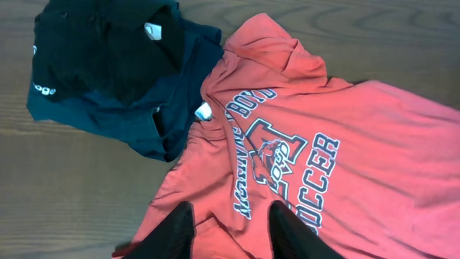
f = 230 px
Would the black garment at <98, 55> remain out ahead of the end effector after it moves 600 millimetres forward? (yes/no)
No
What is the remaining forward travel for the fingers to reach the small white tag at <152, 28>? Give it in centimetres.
Still 32.4 centimetres.
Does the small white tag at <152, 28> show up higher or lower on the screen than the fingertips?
The small white tag at <152, 28> is higher in the picture.
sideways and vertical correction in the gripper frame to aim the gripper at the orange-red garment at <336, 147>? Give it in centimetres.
You'd move 20.1 centimetres right and 15.4 centimetres down.
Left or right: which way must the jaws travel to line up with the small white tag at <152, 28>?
Going by the photo, left.
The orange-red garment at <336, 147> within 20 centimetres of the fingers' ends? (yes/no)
No
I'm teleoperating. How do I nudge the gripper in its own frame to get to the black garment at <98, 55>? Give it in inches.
The gripper should go 7.2 inches left, 1.0 inches up and 10.2 inches forward.
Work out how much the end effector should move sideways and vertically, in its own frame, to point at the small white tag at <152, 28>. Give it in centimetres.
It's 12.3 centimetres left and 5.5 centimetres up.
